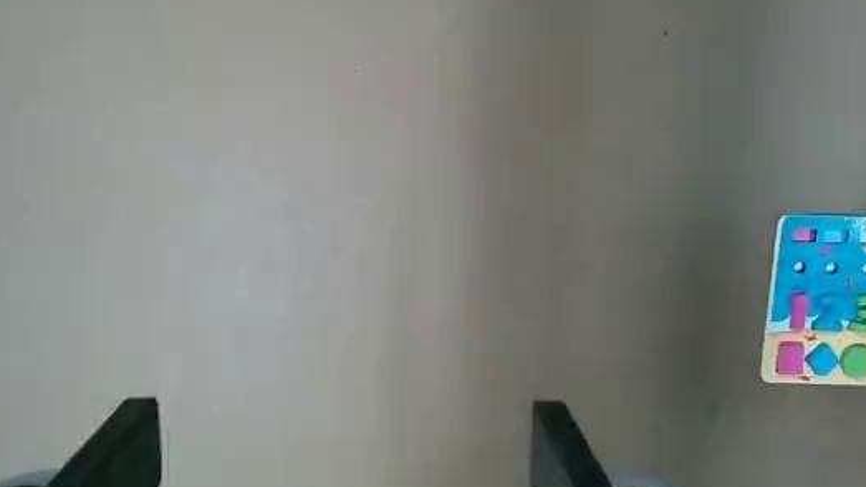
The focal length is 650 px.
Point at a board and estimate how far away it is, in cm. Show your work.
Position in the image: (838, 305)
Edge pixels: (835, 383), (839, 216)
Size in pixels = sqrt((839 - 835)^2 + (383 - 216)^2) = 167 px
True size: about 17.6 cm
Distance from the camera = focal length * true size / size in pixels = 650 * 17.6 / 167 = 68.5 cm
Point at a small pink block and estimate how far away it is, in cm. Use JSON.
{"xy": [790, 351], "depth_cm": 65.9}
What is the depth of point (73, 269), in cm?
65.0
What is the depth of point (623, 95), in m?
0.626
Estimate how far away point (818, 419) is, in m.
0.674
